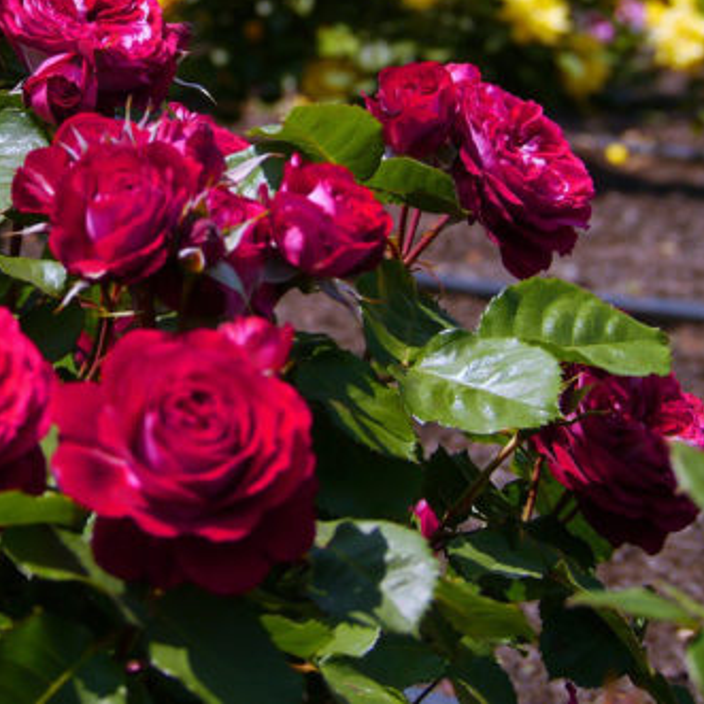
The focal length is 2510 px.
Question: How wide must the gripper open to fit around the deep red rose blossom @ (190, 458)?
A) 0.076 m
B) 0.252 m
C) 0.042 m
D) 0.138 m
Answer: A

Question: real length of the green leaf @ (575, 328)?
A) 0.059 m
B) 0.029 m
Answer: A

